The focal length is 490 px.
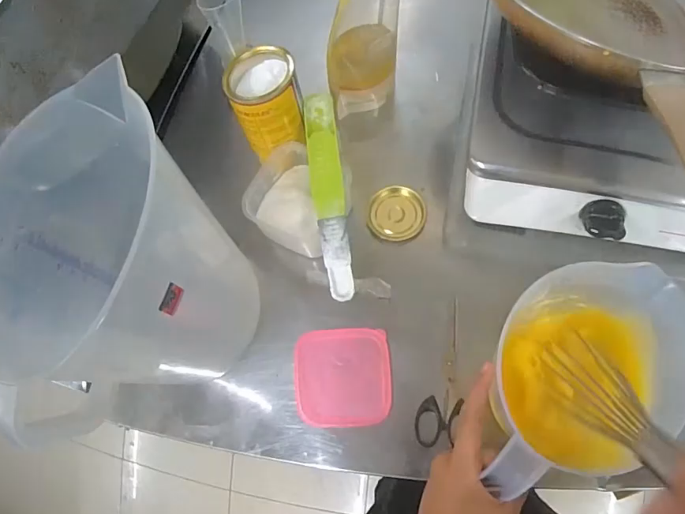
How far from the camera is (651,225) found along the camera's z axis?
0.409 meters

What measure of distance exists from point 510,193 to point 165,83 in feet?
1.586

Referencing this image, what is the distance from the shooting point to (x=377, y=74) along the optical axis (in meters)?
0.522

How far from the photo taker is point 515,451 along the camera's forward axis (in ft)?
0.948

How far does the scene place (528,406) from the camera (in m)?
0.364

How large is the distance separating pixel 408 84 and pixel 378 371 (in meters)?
0.362

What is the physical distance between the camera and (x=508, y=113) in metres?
0.436

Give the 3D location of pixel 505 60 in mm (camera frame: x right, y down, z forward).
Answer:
(155, -206, 449)

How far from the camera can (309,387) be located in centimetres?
48.1

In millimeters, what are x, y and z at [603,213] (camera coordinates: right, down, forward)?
(246, -46, 415)

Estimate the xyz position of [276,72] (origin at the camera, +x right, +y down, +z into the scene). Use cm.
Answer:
(-7.6, -18.9, 47.6)

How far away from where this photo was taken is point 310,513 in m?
1.264

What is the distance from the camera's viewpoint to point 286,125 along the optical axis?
505 millimetres

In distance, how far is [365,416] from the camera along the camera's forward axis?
46.3cm
